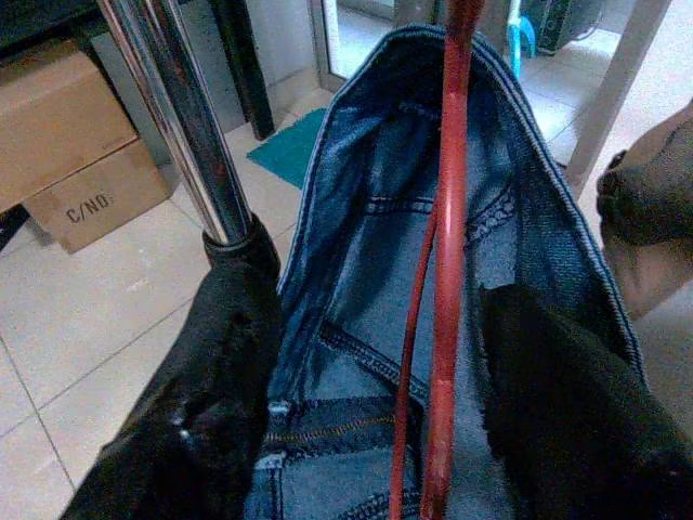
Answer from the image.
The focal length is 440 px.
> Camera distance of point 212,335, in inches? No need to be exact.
3
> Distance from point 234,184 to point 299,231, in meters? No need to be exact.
0.04
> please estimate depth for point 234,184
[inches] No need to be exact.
7
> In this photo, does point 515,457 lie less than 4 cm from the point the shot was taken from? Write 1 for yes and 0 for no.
0
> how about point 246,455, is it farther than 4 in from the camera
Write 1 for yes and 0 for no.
0
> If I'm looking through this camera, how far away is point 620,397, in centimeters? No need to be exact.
6
